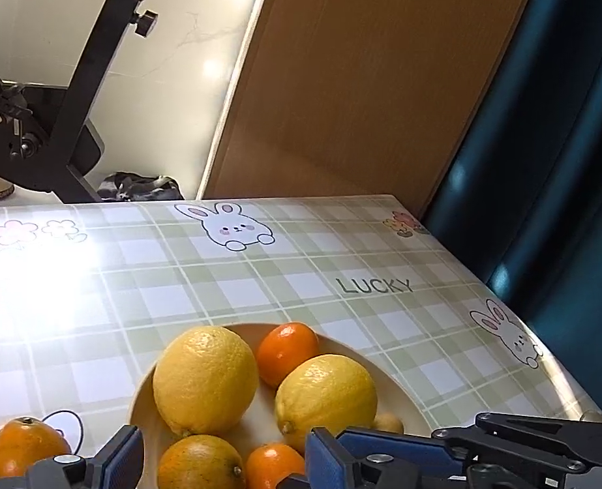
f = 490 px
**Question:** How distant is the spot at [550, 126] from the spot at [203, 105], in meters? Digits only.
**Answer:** 0.864

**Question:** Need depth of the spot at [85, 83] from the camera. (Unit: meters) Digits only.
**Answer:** 0.858

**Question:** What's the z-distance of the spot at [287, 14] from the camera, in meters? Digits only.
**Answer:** 0.550

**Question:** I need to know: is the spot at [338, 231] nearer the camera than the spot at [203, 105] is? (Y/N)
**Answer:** Y

